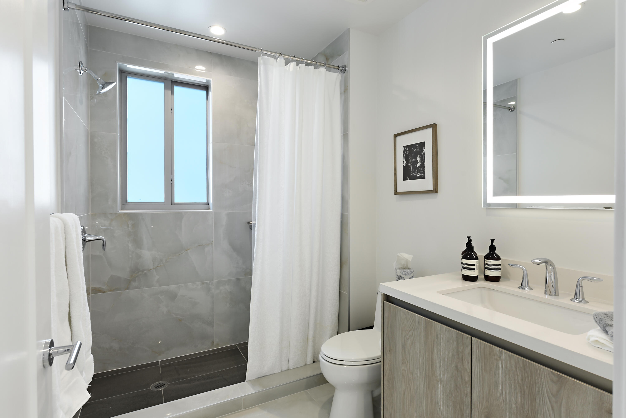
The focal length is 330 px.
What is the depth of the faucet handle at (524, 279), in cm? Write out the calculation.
Endpoints: (515, 263), (526, 290)
Physical size ≈ 13.0 cm
Size in the image = sqrt((526 - 515)^2 + (290 - 263)^2) = 29 px
Depth = focal length * physical size / size in the image = 330 * 13.0 / 29 = 147.9 cm
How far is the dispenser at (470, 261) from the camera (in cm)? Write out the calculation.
Endpoints: (470, 236), (469, 281)
Physical size ≈ 22.2 cm
Size in the image = sqrt((470 - 469)^2 + (281 - 236)^2) = 45 px
Depth = focal length * physical size / size in the image = 330 * 22.2 / 45 = 162.8 cm
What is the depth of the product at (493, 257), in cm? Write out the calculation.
Endpoints: (492, 238), (492, 281)
Physical size ≈ 21.4 cm
Size in the image = 281 - 238 = 43 px
Depth = focal length * physical size / size in the image = 330 * 21.4 / 43 = 164.2 cm
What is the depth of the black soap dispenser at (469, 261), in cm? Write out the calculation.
Endpoints: (469, 236), (469, 281)
Physical size ≈ 22.4 cm
Size in the image = 281 - 236 = 45 px
Depth = focal length * physical size / size in the image = 330 * 22.4 / 45 = 164.3 cm
